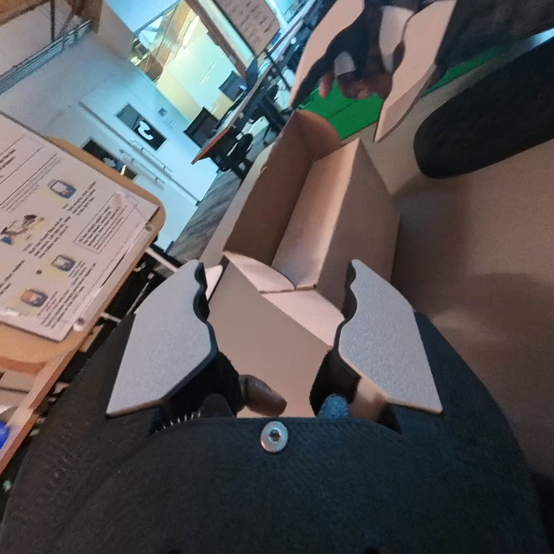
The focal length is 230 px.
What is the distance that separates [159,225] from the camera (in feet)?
1.539

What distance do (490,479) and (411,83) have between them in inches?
8.80

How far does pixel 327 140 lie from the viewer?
0.696ft

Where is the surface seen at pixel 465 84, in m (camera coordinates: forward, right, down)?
(0.305, 0.247, -0.252)

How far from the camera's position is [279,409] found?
129mm

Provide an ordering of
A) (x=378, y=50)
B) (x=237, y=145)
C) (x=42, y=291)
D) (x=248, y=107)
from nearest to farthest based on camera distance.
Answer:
(x=378, y=50) < (x=42, y=291) < (x=248, y=107) < (x=237, y=145)

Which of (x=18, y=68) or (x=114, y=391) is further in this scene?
(x=18, y=68)

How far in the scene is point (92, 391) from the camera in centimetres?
6.2

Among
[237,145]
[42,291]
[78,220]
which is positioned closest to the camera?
[42,291]

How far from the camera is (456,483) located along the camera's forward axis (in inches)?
1.74

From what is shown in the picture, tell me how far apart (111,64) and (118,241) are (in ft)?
19.685

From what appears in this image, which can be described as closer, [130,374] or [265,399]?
[130,374]

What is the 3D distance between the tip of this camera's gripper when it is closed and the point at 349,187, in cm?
9.1

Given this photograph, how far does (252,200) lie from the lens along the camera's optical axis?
0.172 m

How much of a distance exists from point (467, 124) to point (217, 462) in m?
0.344

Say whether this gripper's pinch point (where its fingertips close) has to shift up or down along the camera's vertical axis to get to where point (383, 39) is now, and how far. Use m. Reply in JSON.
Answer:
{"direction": "up", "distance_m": 0.189}

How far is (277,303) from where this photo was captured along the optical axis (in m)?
0.180

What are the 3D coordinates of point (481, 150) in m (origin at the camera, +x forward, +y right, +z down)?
(0.217, 0.191, -0.118)

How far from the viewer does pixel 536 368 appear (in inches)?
5.27

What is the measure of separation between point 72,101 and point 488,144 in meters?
5.674

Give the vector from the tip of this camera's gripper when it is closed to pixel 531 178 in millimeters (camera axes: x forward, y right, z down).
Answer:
(46, 208, -70)

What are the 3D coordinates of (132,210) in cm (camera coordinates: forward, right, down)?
(44.9, -27.9, -12.9)

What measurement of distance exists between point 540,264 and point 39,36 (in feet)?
20.053

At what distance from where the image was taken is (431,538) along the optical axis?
0.037 meters

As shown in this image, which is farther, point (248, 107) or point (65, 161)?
point (248, 107)

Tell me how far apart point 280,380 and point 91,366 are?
209 mm

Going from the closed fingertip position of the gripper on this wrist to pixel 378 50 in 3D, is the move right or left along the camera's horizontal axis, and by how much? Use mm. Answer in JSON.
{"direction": "right", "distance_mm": 90}
